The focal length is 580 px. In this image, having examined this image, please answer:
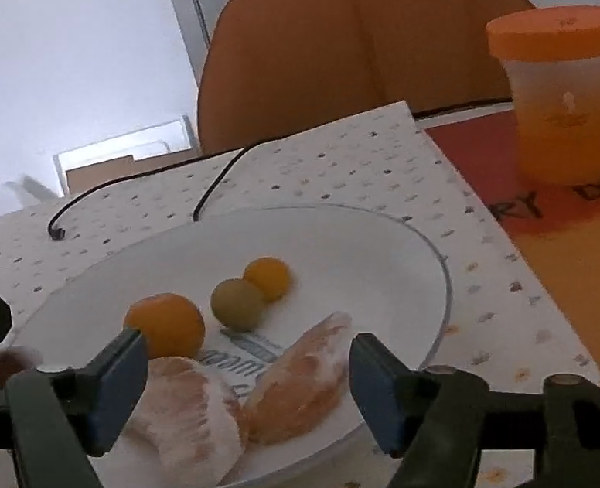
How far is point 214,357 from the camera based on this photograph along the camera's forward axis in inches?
10.75

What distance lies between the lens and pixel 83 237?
465 mm

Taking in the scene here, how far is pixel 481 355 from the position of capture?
0.233 m

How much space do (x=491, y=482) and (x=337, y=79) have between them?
0.620 metres

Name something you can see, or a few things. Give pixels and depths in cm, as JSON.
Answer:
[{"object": "orange-lidded jar", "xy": [566, 88], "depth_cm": 32.2}, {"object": "small orange fruit", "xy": [267, 276], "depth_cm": 29.5}, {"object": "white plate", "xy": [400, 265], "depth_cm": 26.3}, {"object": "green fruit", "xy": [236, 304], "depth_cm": 27.7}]

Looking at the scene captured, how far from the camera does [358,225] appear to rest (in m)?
0.298

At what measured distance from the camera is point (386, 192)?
40.4 cm

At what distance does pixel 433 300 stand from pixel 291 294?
9.6cm

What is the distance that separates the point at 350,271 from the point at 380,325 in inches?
1.83

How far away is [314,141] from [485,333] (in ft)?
1.080

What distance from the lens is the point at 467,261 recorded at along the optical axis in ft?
0.972

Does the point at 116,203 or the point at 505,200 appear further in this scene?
the point at 116,203

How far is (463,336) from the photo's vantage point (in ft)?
0.807

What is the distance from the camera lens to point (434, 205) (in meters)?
0.364

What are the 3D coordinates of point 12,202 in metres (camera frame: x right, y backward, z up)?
(-0.874, -1.610, 0.120)

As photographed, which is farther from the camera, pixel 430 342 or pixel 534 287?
pixel 534 287

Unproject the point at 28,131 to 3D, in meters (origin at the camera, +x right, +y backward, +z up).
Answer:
(-0.879, -1.713, 0.362)

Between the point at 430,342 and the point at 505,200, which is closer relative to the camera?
the point at 430,342
